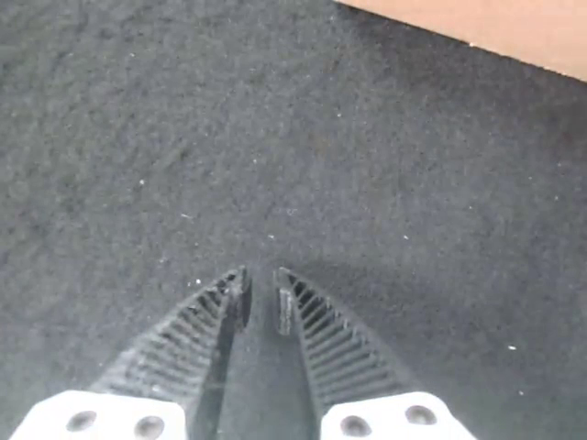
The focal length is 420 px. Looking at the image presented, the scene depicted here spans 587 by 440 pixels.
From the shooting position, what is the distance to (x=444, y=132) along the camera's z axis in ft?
0.57

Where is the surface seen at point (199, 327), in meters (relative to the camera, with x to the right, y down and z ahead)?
(-0.022, 0.028, 0.104)

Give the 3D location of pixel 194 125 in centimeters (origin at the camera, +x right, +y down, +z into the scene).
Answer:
(-3.6, -3.5, 16.3)

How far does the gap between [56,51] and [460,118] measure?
6.44 inches

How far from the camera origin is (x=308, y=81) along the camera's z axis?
17.2 centimetres

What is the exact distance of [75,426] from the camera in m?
0.07

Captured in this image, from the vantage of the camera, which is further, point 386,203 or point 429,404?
point 386,203

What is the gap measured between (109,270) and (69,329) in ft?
0.07

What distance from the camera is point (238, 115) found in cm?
16.6

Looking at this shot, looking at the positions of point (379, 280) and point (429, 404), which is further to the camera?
point (379, 280)

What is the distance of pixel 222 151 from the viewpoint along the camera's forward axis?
16.3 centimetres

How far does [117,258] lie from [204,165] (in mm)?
46

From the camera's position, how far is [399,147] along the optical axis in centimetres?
17.2

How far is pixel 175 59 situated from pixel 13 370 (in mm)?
127

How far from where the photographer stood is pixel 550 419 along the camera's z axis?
0.16 m

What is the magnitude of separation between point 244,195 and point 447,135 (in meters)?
0.09

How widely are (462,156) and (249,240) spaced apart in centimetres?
9.5

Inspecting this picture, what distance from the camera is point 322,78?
0.17 metres

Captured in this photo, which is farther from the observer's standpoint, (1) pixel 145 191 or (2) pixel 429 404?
(1) pixel 145 191

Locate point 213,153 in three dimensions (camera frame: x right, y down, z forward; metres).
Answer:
(-0.029, -0.024, 0.162)

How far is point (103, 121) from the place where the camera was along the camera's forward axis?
15.7cm
